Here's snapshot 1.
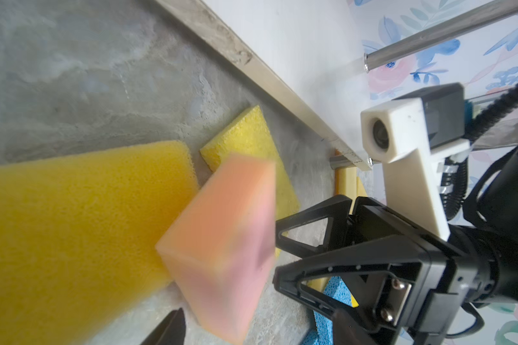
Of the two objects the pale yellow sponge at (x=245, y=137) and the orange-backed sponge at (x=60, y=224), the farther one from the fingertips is the pale yellow sponge.
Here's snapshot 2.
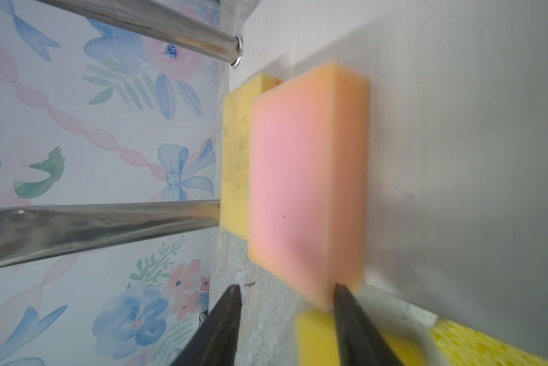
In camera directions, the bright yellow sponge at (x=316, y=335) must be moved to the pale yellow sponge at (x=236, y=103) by 0.069m to the left, 0.192m up and 0.015m back.
